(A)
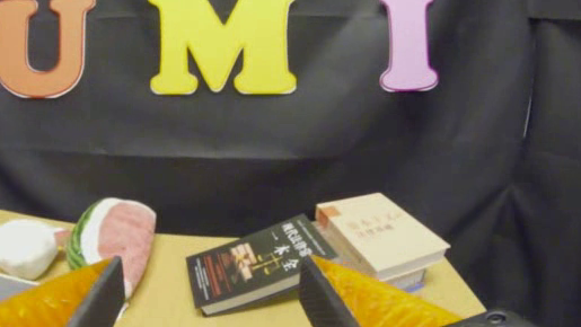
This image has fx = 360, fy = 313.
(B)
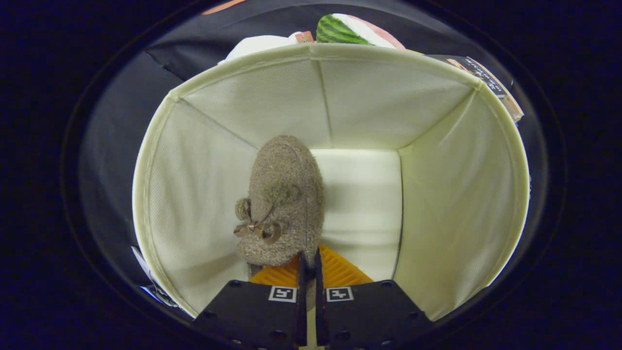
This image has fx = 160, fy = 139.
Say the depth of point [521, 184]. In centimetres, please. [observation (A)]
94.6 centimeters

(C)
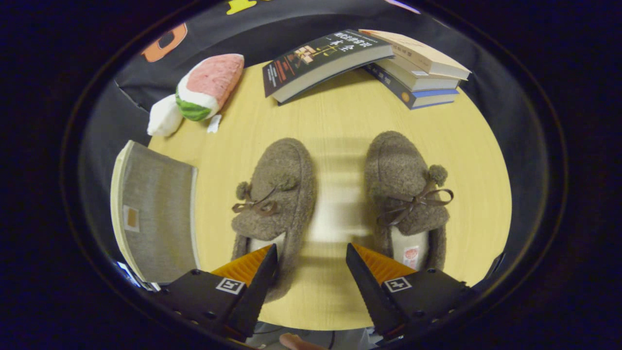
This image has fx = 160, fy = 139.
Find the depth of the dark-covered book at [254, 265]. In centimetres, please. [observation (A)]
62.5 centimeters

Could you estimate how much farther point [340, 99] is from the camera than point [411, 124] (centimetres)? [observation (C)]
4.1 centimeters

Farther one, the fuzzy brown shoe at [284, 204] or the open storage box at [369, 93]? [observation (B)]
The fuzzy brown shoe

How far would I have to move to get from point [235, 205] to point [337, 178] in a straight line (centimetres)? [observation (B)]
12.3 centimeters

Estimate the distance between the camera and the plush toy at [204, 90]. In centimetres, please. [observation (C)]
21.3 centimeters

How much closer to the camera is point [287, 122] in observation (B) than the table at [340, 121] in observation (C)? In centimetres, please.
11.7 centimeters

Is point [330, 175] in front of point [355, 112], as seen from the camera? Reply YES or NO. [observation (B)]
NO

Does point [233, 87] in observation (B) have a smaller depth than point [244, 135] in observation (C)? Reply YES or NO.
YES

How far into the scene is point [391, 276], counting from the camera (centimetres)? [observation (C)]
7.3 centimeters

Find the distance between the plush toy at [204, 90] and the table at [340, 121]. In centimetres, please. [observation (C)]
29.9 centimeters

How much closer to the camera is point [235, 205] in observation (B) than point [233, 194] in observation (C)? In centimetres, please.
7.5 centimeters

